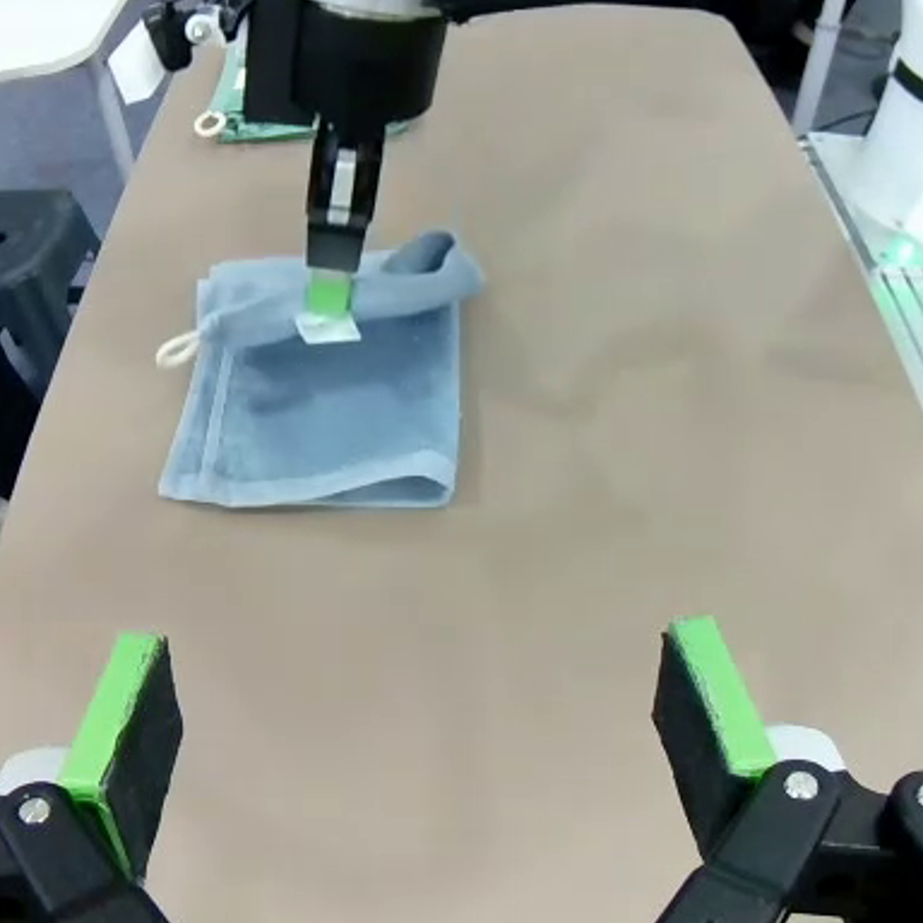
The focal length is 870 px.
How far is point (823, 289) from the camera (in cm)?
60.7
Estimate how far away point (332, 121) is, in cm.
37.9
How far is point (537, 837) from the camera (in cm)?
37.8
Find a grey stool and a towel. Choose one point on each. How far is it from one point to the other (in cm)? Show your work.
Grey stool: pixel (15, 248), depth ≈ 136.7 cm
Towel: pixel (292, 424), depth ≈ 53.7 cm
Gap across the image ≈ 66.9 cm
Depth gap = 136.7 - 53.7 = 83.0 cm
Straight-line distance = √(gap across the image² + depth gap²) = √(66.9² + 83.0²) = 106.6 cm
